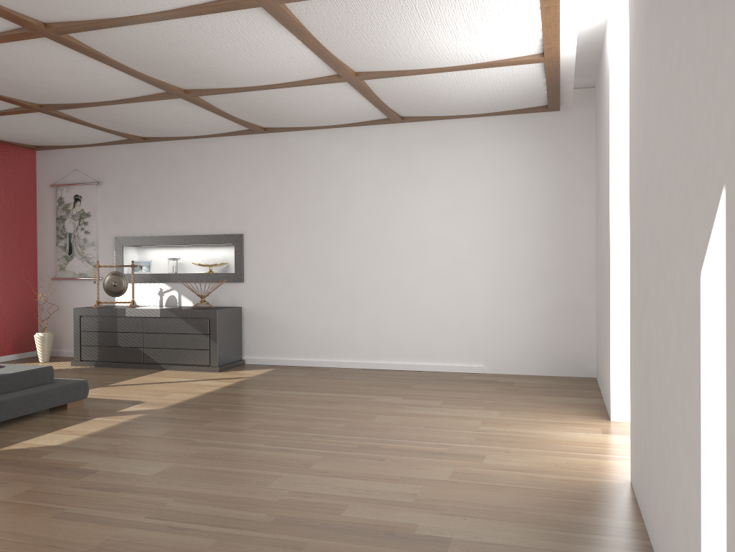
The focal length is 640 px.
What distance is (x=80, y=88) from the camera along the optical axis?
4.66 meters

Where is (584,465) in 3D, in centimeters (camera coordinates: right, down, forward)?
(108, 94, 317)

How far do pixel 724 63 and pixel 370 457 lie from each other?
2.59 m

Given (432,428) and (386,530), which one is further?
(432,428)

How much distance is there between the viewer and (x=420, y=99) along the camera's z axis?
507cm

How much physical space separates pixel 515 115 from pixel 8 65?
4104mm

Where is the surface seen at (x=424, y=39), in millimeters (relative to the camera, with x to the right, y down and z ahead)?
(333, -1375, 3713)

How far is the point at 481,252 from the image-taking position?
5.99 meters

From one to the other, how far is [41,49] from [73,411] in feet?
7.94

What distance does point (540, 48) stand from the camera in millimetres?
4071

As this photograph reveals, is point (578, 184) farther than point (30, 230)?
No

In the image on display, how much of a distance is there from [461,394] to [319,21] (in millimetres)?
2919

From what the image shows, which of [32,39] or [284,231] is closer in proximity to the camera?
[32,39]

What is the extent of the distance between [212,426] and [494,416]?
1832 mm

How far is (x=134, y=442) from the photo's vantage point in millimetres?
3659

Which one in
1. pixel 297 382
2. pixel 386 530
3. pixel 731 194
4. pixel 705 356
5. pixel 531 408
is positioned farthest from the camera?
pixel 297 382

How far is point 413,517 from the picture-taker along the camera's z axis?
99.2 inches

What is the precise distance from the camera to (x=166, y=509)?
2624 millimetres

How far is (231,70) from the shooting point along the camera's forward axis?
4267mm

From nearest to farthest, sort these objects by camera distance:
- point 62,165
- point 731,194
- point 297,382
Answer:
point 731,194 → point 297,382 → point 62,165

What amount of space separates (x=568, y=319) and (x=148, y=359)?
4.11m

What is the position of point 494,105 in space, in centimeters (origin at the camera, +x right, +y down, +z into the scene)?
(106, -141, 527)

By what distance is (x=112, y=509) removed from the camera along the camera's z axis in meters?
2.63
